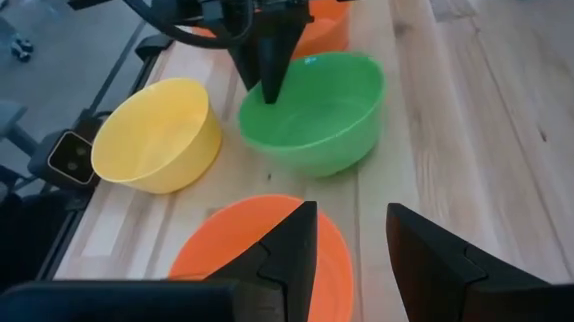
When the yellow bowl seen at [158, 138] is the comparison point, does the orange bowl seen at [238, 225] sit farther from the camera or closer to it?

closer

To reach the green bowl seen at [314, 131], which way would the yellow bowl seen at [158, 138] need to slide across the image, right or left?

right

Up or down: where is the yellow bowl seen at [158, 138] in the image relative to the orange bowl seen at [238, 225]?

up

